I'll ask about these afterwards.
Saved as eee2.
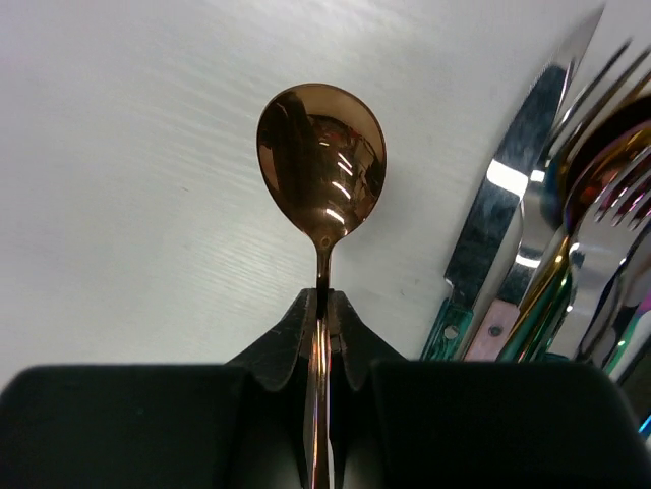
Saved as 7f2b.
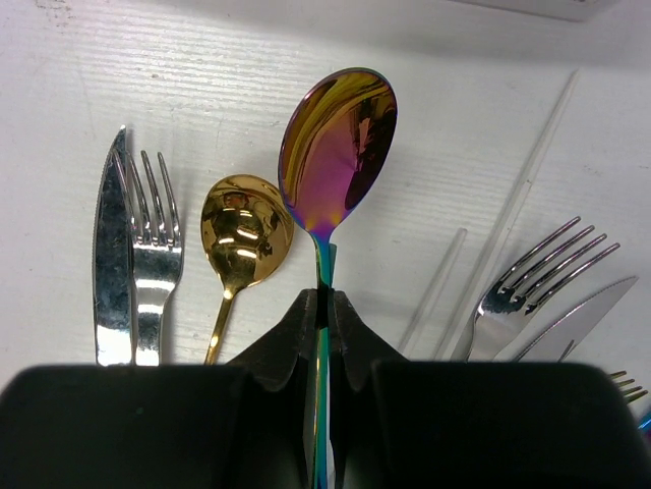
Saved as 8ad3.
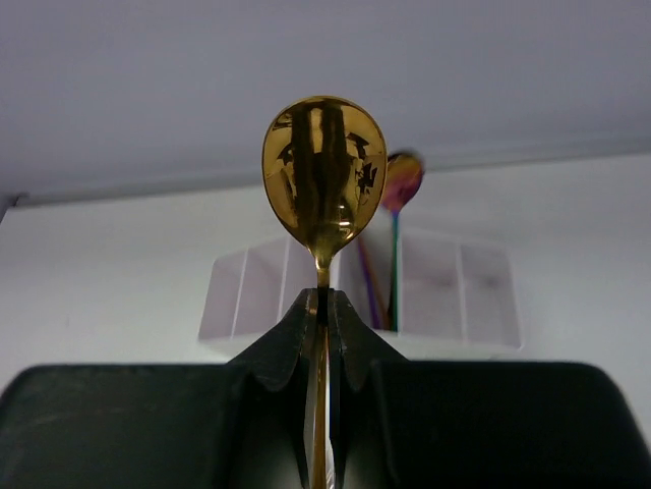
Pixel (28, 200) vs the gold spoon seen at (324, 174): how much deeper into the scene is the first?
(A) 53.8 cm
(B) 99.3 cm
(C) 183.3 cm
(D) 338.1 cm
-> (A) 53.8 cm
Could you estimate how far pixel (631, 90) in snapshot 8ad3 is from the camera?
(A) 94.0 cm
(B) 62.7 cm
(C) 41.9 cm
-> (C) 41.9 cm
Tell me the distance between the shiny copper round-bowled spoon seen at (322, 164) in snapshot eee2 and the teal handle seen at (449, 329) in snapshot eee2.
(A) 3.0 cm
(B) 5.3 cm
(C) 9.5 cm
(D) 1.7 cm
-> (C) 9.5 cm
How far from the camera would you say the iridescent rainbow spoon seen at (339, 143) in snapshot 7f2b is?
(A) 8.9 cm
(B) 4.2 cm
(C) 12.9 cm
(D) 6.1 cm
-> (C) 12.9 cm
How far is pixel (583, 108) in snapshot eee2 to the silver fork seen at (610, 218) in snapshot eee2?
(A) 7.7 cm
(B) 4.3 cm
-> (B) 4.3 cm
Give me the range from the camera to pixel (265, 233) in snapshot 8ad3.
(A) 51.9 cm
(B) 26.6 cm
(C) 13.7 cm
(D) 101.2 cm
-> (A) 51.9 cm
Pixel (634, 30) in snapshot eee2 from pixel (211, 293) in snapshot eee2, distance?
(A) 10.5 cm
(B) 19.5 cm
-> (B) 19.5 cm
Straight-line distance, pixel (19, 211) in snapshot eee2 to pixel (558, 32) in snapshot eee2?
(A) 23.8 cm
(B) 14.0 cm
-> (A) 23.8 cm
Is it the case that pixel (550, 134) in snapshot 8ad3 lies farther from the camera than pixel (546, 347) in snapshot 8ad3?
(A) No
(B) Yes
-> (B) Yes
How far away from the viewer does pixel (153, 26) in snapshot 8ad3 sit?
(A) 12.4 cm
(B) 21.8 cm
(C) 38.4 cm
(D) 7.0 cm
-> (C) 38.4 cm
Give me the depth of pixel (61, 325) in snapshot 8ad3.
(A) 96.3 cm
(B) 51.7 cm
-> (B) 51.7 cm
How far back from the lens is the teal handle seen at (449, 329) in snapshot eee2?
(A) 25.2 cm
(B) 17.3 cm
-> (B) 17.3 cm
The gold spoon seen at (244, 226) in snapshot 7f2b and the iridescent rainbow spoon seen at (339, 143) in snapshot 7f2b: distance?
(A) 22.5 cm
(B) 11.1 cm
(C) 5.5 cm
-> (C) 5.5 cm
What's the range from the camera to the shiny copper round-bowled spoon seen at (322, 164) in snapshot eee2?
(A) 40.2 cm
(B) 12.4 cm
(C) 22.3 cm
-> (B) 12.4 cm
